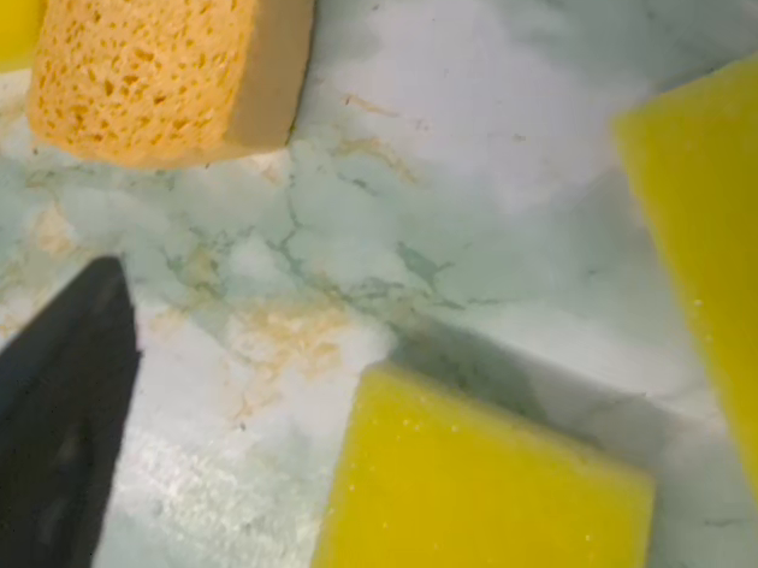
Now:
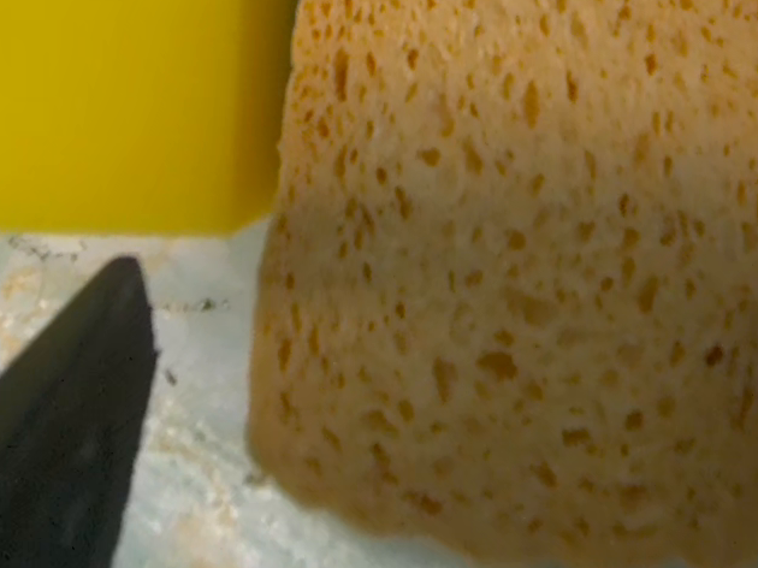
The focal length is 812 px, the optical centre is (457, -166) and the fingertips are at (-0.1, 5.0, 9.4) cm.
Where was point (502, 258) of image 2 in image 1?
[134, 33]
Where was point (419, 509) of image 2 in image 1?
[94, 139]
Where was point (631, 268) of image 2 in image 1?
[186, 28]
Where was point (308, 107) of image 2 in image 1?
out of view
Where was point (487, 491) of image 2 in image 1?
[122, 129]
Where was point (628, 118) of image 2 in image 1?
out of view
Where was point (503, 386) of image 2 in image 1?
[131, 86]
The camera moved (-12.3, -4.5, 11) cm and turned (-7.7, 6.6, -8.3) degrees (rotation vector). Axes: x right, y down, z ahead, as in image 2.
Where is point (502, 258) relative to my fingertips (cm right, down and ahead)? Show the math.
In image 1: (134, 33)
Lens distortion: small
Without the rotation = (134, 33) rotated by (7.7, -6.6, 8.3) degrees = (9, -128)
Parallax in x = 9 - 502 = -493 px
Pixels from centre = 9 - 457 = -448 px
Depth = (focal length * move right - pixels from centre * move ahead) / parallax = (812 * (-12.3) - (-448) * 11) / (-493) = (-9987.6 - (-4928)) / (-493) = -5059.6 / (-493) = 10.3 cm
Right of the camera ≈ 0.6 cm
Down from the camera ≈ 5.1 cm
Offset = (right, down, depth) - fingertips = (0.6, 5.1, 10.3) - (-0.1, 5.0, 9.4) = (0.7, 0.1, 0.9) cm
Would the fingertips close on that exact spot? maybe
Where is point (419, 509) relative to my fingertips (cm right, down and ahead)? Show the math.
In image 1: (94, 139)
Lens distortion: small
Without the rotation = (94, 139) rotated by (7.7, -6.6, 8.3) degrees = (-43, -28)
Parallax in y = -28 - 509 = -537 px
Pixels from centre = -28 - (-166) = 138 px
Depth = (focal length * move down - pixels from centre * move ahead) / parallax = (812 * (-4.5) - 138 * 11) / (-537) = (-3654 - 1518) / (-537) = -5172 / (-537) = 9.6 cm
Right of the camera ≈ -0.5 cm
Down from the camera ≈ 7.6 cm
Offset = (right, down, depth) - fingertips = (-0.5, 7.6, 9.6) - (-0.1, 5.0, 9.4) = (-0.4, 2.6, 0.2) cm
Would the fingertips close on that exact spot? no
